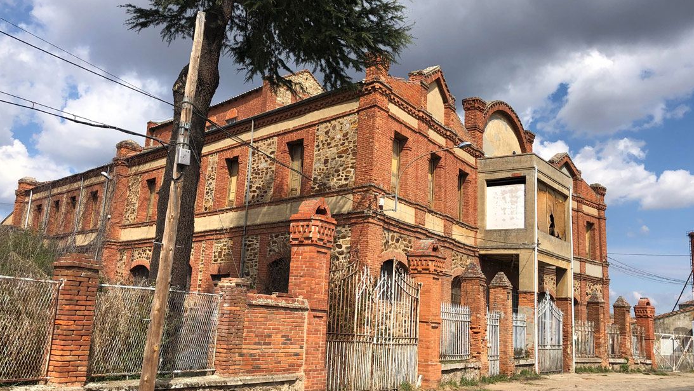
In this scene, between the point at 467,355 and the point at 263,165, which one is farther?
the point at 263,165

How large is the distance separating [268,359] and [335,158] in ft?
29.6

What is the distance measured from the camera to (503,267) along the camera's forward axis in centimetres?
2373

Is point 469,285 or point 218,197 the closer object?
point 469,285

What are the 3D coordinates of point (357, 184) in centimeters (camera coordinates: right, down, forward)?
(32, -32, 1671)

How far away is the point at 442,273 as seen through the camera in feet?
46.5

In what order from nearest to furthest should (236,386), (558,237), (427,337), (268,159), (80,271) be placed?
(80,271)
(236,386)
(427,337)
(268,159)
(558,237)

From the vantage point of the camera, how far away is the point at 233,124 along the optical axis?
71.1ft

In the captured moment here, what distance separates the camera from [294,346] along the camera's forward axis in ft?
33.5

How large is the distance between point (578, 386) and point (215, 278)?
1312cm

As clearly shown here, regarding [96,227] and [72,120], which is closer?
[72,120]

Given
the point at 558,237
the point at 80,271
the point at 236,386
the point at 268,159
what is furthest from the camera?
the point at 558,237

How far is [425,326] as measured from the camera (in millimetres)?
13823

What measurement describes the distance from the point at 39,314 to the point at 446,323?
1056 cm

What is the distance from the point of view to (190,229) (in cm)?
1163

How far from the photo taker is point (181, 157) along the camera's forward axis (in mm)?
7903

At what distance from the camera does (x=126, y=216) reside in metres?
26.3

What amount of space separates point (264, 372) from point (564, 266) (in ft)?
57.6

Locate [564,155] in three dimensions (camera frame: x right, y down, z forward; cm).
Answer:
(1146, -211, 2956)

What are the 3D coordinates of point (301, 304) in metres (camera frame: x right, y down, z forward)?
(-0.86, 2.03, 10.39)

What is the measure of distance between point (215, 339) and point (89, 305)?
2.35 metres

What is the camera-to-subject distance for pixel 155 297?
7.56m

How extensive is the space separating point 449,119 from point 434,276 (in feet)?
28.9
